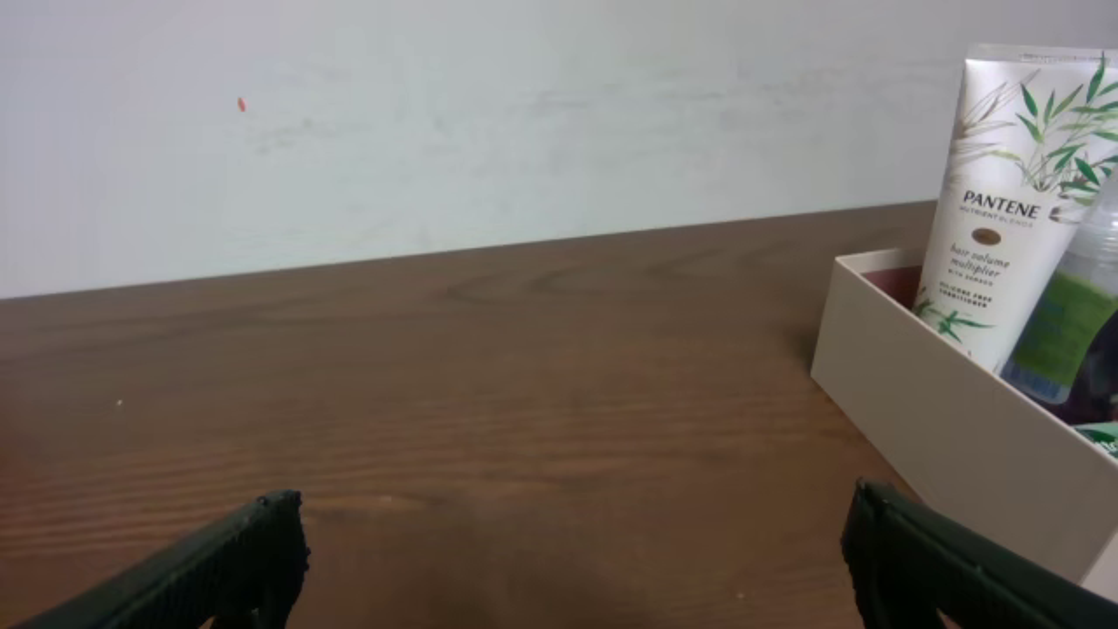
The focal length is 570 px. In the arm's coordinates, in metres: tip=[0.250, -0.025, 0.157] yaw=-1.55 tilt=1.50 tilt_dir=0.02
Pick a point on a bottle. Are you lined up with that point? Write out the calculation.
Bottle: pixel (1061, 367)
Going straight down, the gripper lands: below the picture
Gap right in the picture ≈ 0.283 m
Gap up in the picture ≈ 0.200 m
Picture right, in the arm's axes = (cos(yaw), sin(yaw)) = (cos(-1.55), sin(-1.55)) = (0.021, -1.000)
Picture up, in the arm's axes = (-sin(yaw), cos(yaw)) = (1.000, 0.021)
Move = gap right · picture right + gap up · picture up = 0.283 · (0.021, -1.000) + 0.200 · (1.000, 0.021) = (0.206, -0.279) m
New position = tip + move = (0.250, -0.025) + (0.206, -0.279) = (0.456, -0.304) m
Length of the move = √(0.206² + (-0.279)²) = 0.347 m
Lined up (within 0.02 m)? 0.347 ≥ 0.02, so no
